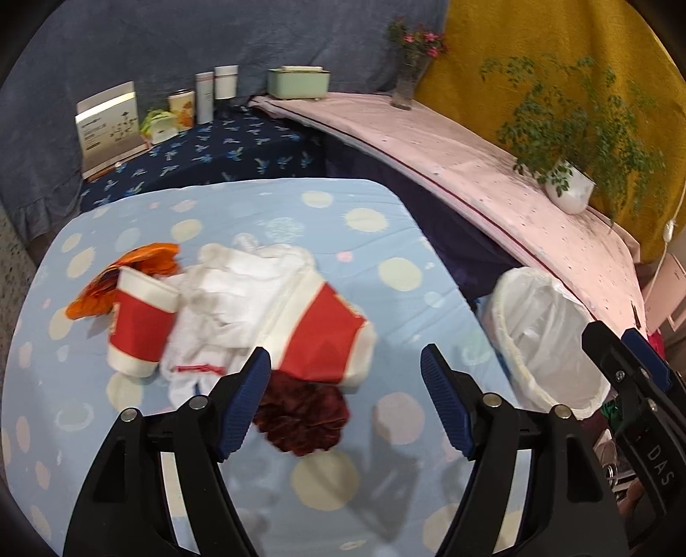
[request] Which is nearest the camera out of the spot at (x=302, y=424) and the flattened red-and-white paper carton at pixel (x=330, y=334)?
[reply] The spot at (x=302, y=424), I think.
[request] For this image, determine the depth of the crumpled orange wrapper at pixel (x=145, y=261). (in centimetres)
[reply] Roughly 20.7cm.
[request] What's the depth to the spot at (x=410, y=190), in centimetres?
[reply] Around 65.4cm.
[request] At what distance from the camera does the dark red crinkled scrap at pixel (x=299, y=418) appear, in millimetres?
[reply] It's roughly 160mm from the lens.
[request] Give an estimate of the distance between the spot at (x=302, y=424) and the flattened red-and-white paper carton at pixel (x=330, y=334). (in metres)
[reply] Best guess: 0.071m.
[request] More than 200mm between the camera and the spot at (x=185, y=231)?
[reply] yes
